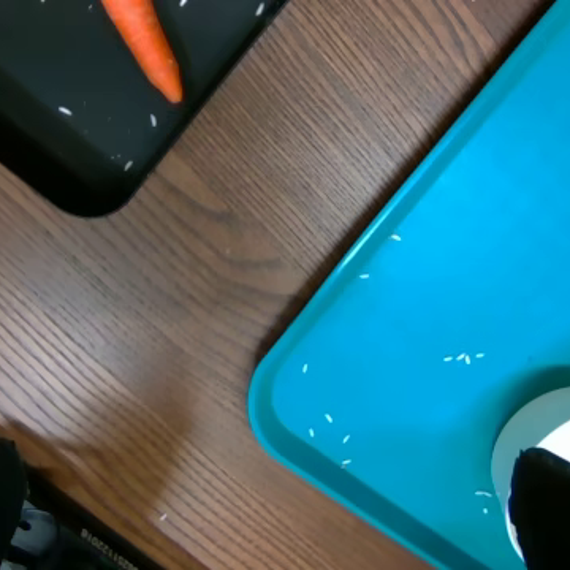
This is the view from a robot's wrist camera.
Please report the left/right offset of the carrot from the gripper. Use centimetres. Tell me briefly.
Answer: Something like 5.7 cm left.
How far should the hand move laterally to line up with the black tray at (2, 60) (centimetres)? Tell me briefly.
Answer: Estimate: 13.5 cm left.
